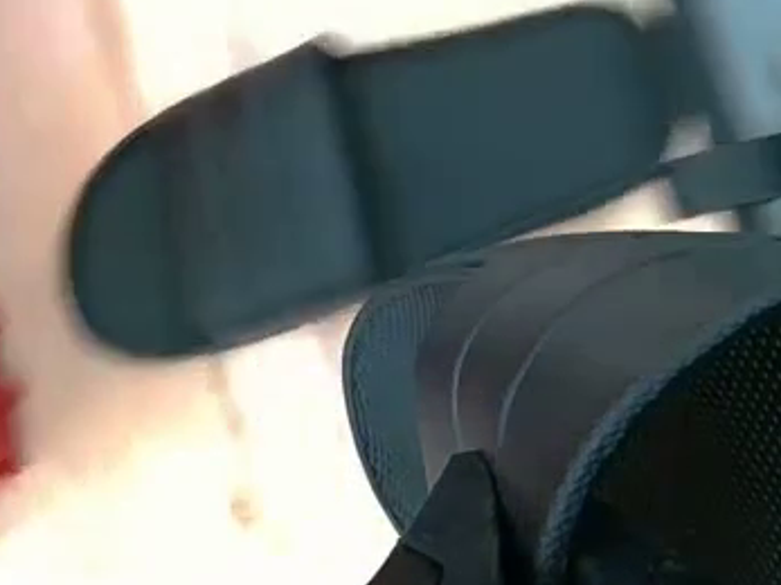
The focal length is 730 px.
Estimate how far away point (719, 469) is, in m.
0.141
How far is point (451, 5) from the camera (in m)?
0.311
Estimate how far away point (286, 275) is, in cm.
26.7
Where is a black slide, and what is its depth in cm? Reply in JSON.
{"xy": [345, 167], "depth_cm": 26.9}
